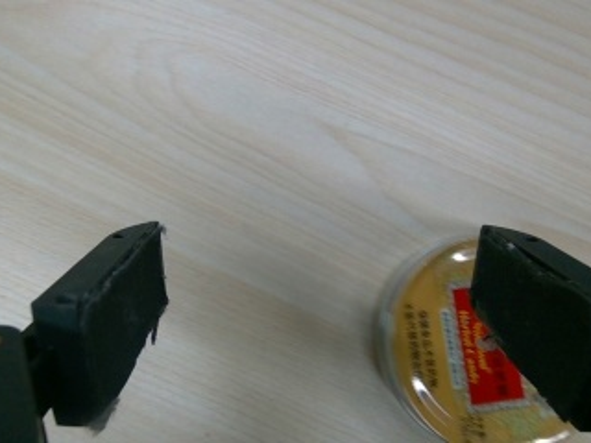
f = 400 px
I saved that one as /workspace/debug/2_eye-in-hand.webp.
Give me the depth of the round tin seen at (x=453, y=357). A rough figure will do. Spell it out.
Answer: Thirteen centimetres
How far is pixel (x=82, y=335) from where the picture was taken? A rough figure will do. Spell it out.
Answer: Six centimetres
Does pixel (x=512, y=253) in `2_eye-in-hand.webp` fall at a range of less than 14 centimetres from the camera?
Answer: Yes
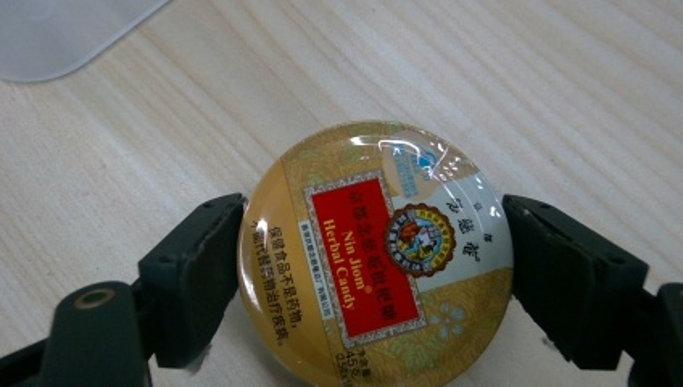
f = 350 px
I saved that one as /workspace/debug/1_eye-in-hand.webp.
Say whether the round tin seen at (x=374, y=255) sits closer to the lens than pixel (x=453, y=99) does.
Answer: Yes
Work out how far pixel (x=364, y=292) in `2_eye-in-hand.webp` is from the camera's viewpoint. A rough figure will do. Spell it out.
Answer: Fifteen centimetres
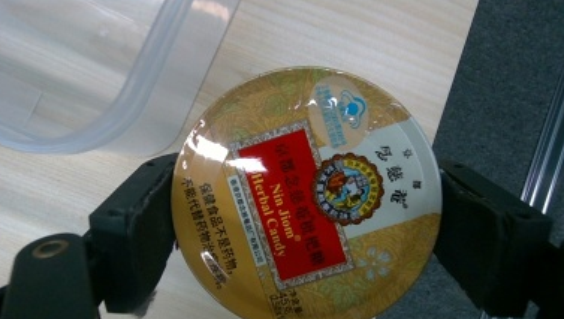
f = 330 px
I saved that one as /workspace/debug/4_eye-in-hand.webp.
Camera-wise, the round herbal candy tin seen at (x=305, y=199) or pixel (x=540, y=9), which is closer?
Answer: The round herbal candy tin seen at (x=305, y=199)
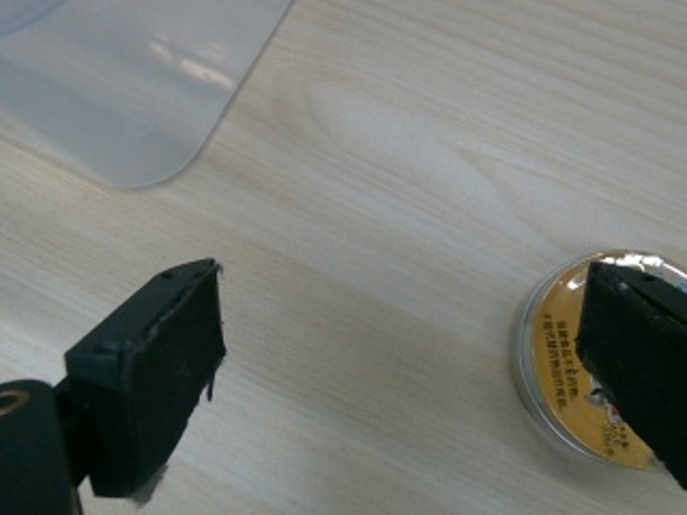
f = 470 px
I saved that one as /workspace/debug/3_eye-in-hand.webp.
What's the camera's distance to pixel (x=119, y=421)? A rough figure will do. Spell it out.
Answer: Seven centimetres
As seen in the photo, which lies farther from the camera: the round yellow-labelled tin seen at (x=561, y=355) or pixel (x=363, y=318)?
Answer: Pixel (x=363, y=318)
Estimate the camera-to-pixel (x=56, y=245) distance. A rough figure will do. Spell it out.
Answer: Eighteen centimetres
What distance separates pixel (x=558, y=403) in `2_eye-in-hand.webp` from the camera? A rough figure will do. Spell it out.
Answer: Seven centimetres
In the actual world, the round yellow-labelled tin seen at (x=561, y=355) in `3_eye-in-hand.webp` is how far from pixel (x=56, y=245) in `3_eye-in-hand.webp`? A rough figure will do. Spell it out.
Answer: Nineteen centimetres
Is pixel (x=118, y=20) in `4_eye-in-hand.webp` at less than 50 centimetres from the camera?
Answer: Yes
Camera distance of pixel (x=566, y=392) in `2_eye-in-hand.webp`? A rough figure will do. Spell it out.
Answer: Seven centimetres
